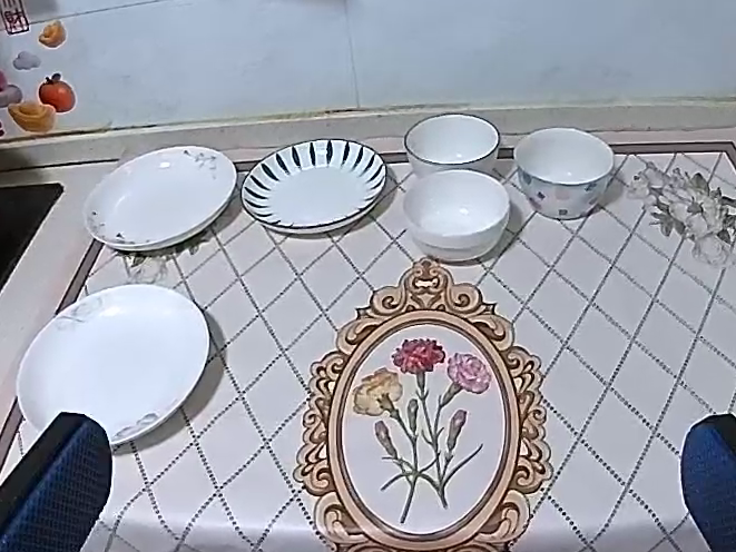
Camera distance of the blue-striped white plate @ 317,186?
86.6 cm
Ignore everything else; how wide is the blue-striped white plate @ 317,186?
18.2 cm
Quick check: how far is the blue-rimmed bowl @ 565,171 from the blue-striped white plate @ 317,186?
30.6 cm
